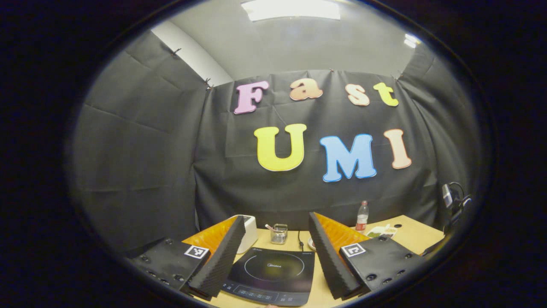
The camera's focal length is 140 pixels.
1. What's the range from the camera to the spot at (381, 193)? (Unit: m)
0.65 meters
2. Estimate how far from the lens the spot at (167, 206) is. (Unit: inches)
24 inches
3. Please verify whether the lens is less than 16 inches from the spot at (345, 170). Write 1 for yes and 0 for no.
0
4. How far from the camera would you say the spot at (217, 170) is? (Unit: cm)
94 centimeters
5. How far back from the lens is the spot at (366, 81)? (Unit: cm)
89 centimeters
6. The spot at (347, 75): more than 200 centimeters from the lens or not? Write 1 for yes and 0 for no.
0
